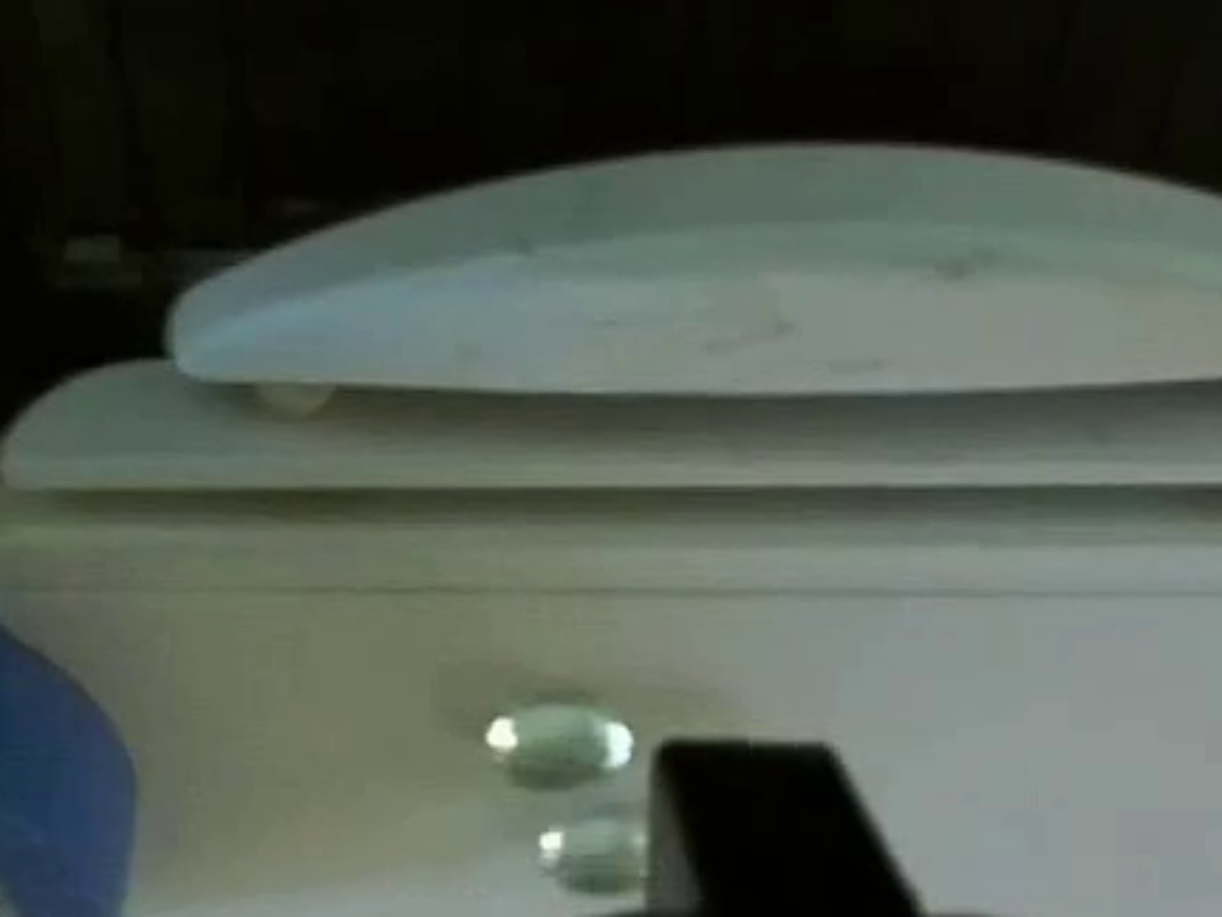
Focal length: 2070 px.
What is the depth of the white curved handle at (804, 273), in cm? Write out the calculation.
Actual size ≈ 2.8 cm
Edge pixels: (804, 145), (804, 397)
Size in the image = 397 − 145 = 252 px
Depth = focal length × actual size ÷ size in the image = 2070 × 2.8 ÷ 252 = 23.0 cm
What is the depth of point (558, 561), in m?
0.263
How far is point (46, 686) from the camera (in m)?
0.280
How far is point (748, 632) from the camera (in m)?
0.273
